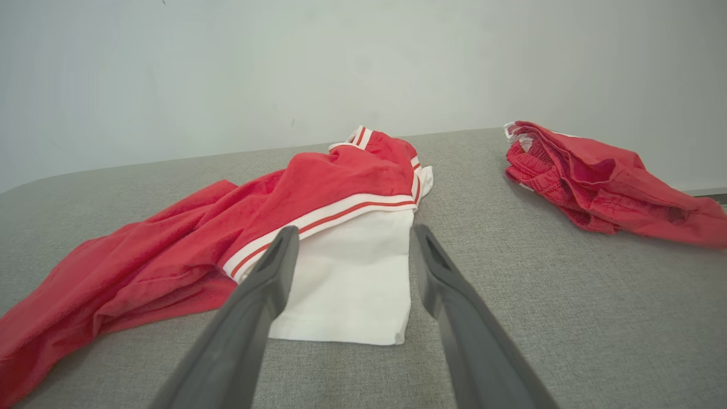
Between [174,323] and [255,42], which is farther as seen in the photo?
[255,42]

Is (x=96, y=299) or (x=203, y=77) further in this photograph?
(x=203, y=77)

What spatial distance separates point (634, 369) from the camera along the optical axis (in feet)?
0.509

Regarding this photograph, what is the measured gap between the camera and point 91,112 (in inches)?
22.97

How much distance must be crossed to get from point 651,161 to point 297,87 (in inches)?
34.38

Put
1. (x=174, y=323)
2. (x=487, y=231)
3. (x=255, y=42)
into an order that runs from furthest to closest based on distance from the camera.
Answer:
(x=255, y=42)
(x=487, y=231)
(x=174, y=323)

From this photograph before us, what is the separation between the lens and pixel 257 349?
0.070 metres

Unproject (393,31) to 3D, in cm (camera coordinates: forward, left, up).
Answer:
(51.5, -5.7, 36.6)

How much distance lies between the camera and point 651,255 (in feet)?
0.694

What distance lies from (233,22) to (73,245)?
0.463 m

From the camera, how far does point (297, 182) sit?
22.3cm

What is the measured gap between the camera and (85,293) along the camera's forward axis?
0.573 feet

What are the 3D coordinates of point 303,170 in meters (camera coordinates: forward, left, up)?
(0.229, 0.050, 0.046)

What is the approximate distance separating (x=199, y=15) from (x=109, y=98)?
280 mm

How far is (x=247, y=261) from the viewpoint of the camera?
0.190 m

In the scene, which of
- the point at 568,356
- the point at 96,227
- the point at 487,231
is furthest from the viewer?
the point at 96,227

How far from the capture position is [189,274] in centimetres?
18.8

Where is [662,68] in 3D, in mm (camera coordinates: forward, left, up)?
(538, -631, 331)

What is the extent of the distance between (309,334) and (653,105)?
865mm

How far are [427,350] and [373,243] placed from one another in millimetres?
84

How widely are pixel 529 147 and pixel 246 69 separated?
536mm

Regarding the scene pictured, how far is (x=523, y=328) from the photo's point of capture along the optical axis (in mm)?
180

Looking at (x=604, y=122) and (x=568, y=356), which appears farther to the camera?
(x=604, y=122)
